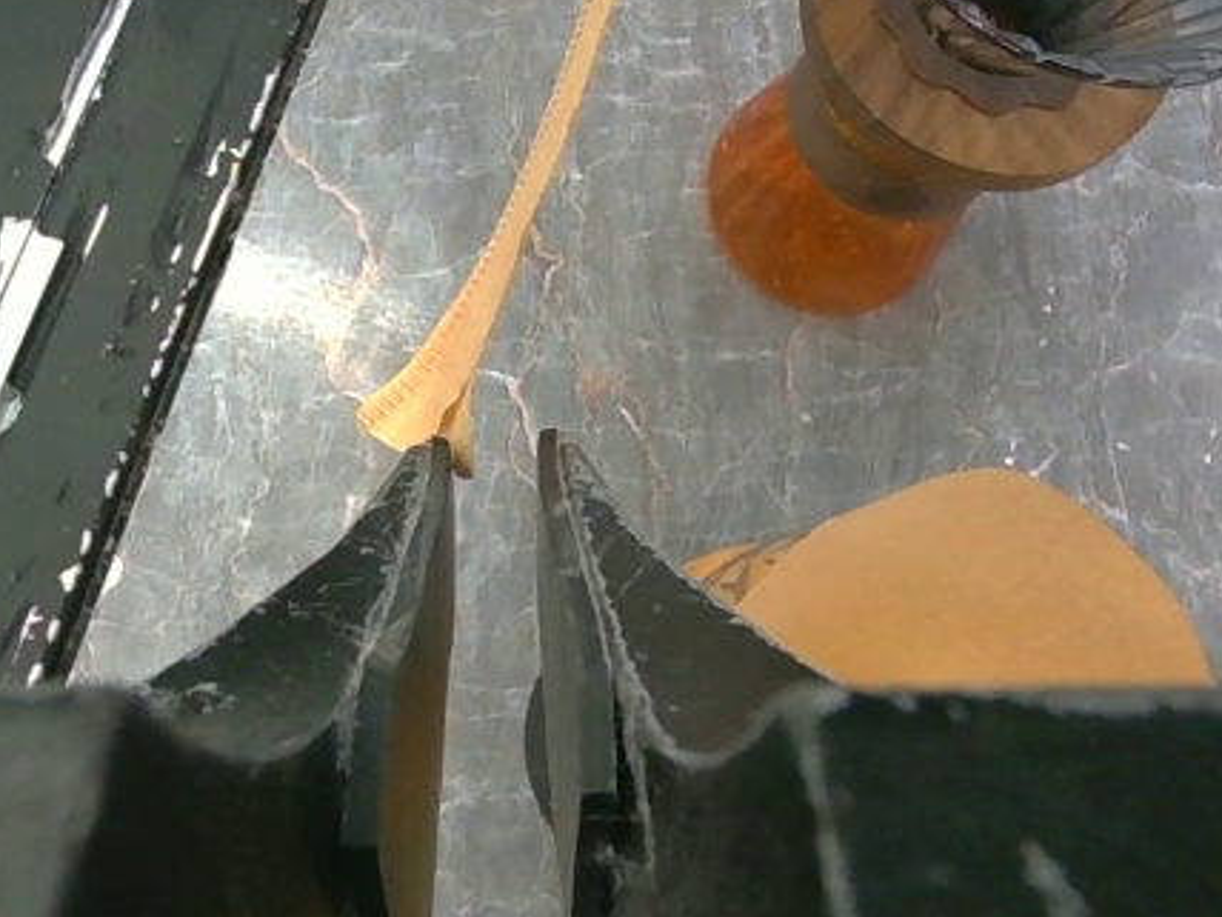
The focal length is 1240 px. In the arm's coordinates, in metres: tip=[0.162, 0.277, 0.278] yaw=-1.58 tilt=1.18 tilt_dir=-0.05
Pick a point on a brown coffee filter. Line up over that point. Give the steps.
Brown coffee filter: pixel (963, 584)
Going straight down, the gripper lands at: (427, 611)
Offset right in the image ≈ 0.082 m
Offset up in the image ≈ -0.008 m (as if seen from straight overhead; perspective puts the point's pixel above the landing spot)
Image right, in the arm's axes = (cos(yaw), sin(yaw)) = (cos(-1.58), sin(-1.58)) = (-0.009, -1.000)
Image up, in the arm's axes = (-sin(yaw), cos(yaw)) = (1.000, -0.009)
Move = offset right × image right + offset up × image up = 0.082 × (-0.009, -1.000) + (-0.008) × (1.000, -0.009) = (-0.009, -0.082) m
Target = tip + move = (0.162, 0.277) + (-0.009, -0.082) = (0.153, 0.195) m
Length of the move = √((-0.009)² + (-0.082)²) = 0.082 m
Lined up before the move (within 0.02 m)? 0.082 ≥ 0.02, so no
